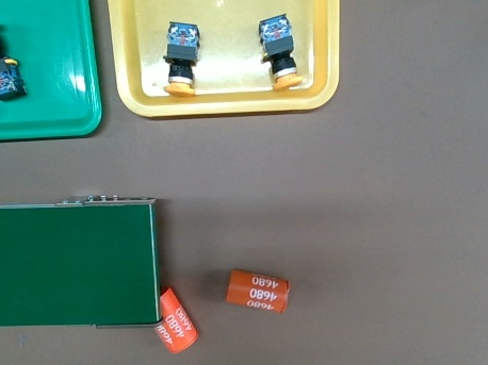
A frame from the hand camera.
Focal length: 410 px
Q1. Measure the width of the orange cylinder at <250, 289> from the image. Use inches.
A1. 2 inches

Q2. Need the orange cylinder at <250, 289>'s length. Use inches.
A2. 3 inches

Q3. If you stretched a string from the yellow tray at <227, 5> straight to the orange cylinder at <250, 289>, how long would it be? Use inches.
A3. 14 inches

